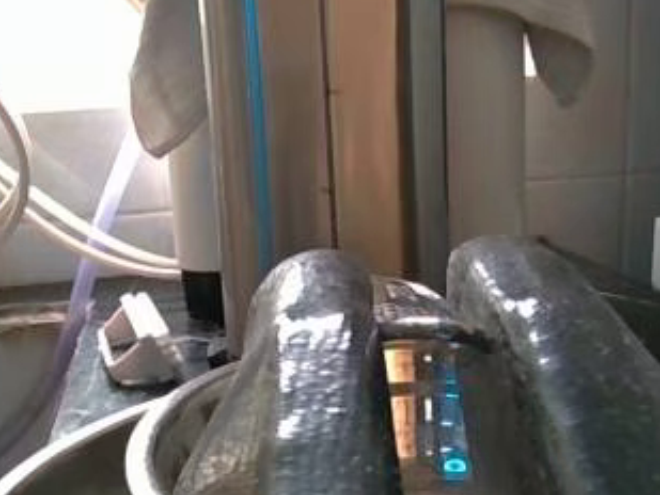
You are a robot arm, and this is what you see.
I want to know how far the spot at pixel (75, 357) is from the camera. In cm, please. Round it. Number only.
44

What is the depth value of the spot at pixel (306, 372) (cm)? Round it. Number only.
7

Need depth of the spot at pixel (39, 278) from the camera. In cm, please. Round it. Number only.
59

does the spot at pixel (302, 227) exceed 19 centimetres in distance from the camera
yes

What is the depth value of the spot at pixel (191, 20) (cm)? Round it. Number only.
44

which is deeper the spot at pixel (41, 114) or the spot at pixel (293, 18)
spot at pixel (41, 114)

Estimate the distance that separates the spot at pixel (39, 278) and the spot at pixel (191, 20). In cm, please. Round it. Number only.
24

